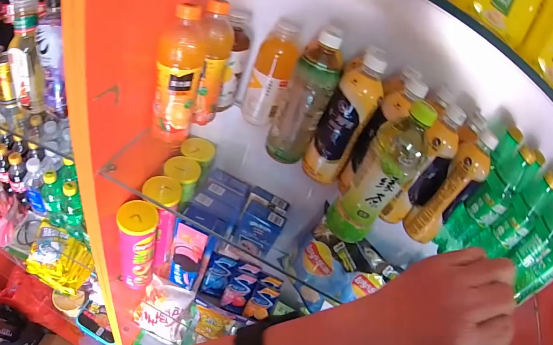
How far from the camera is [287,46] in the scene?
0.502 m

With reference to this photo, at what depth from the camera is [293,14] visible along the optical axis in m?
0.515

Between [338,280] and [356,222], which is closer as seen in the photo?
[356,222]

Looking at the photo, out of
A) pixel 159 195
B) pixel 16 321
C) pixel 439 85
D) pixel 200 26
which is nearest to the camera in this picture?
pixel 200 26

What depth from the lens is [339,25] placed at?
48.7cm

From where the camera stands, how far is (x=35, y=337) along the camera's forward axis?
123.8 centimetres

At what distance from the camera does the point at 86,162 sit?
37.1 cm

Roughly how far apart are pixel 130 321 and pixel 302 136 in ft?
2.610

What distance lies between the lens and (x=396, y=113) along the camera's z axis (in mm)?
419

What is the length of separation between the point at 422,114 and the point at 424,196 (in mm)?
187

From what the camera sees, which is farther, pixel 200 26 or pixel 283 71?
pixel 283 71

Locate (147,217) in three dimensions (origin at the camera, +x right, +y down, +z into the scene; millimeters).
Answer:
(-209, 71, 505)

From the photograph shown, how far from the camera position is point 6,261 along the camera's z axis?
45.13 inches

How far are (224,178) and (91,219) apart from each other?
1.042 feet

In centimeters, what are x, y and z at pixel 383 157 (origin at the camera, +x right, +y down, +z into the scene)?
(12.4, -2.1, 36.8)

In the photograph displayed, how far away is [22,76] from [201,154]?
1.230 ft

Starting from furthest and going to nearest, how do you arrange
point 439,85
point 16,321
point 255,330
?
point 16,321, point 439,85, point 255,330

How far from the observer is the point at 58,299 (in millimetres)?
990

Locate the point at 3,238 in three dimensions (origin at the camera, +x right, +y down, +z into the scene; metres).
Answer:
(-0.914, 0.188, 0.822)

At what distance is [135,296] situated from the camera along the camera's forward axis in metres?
0.853

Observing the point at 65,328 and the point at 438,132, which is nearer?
the point at 438,132

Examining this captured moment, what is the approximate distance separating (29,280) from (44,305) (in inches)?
7.29

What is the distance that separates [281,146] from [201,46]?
19.3 cm
